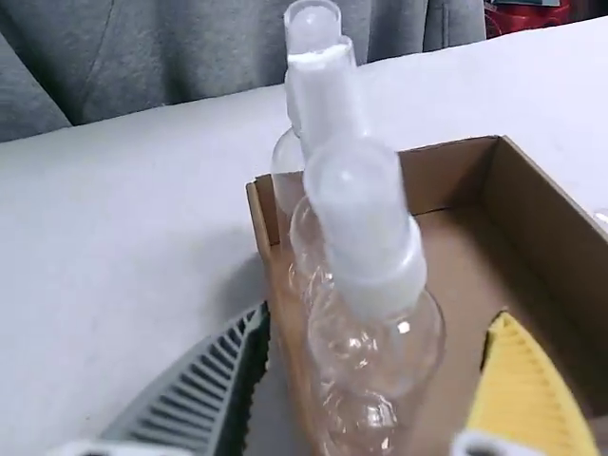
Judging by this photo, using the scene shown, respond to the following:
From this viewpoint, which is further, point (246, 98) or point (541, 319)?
point (246, 98)

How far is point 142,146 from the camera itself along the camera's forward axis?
1.107 ft

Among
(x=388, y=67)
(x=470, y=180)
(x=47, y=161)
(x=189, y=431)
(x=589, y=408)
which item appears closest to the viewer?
(x=189, y=431)

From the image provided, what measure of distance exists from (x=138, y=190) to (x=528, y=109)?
1.004 feet

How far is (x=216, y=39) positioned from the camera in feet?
1.180

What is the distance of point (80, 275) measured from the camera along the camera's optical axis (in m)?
0.249

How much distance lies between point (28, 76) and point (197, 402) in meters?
0.358

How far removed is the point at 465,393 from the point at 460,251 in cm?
8.3

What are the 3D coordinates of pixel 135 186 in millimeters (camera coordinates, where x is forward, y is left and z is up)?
(303, 120, 29)

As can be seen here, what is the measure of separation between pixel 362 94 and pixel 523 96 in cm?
13.3

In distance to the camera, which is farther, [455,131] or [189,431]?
[455,131]

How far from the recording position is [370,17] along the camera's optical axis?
0.401 meters

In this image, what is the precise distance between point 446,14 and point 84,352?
43.2cm

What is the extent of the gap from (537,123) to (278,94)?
21.2 cm

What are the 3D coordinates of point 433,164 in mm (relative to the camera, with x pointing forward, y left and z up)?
(246, -73, 36)

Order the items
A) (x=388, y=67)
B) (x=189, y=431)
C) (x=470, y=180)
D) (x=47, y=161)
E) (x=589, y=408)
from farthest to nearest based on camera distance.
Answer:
(x=388, y=67), (x=47, y=161), (x=470, y=180), (x=589, y=408), (x=189, y=431)

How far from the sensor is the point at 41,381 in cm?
20.5

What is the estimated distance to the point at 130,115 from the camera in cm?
37.0

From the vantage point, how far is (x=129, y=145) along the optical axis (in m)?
0.338

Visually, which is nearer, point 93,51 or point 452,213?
point 452,213

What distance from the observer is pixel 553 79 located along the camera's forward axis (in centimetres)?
37.6

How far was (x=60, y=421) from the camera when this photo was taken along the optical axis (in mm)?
191

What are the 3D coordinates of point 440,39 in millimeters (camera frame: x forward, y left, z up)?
(442, -139, 194)
